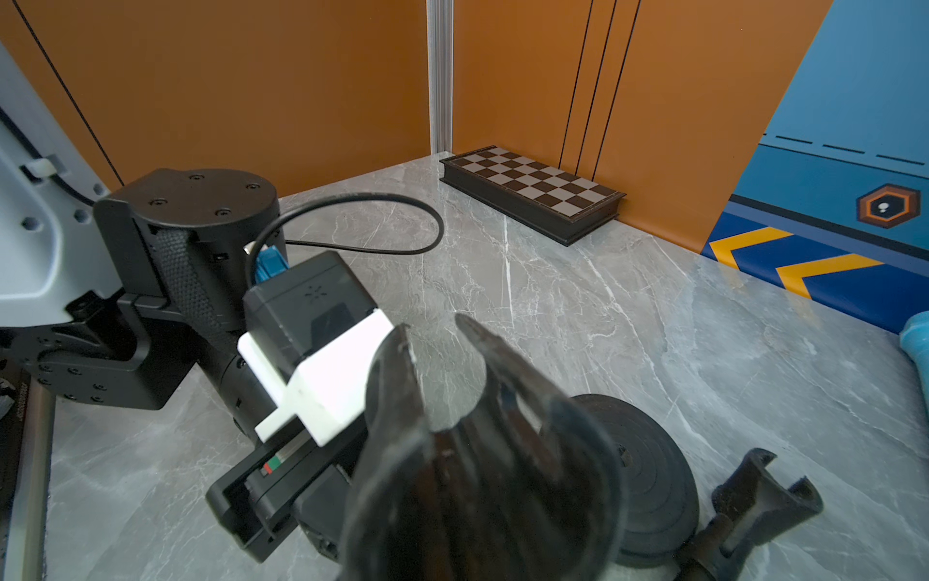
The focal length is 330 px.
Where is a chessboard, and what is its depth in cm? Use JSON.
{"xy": [562, 204], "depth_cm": 51.6}
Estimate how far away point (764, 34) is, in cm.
38.1
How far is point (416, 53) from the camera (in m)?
0.710
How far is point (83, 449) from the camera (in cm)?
25.9
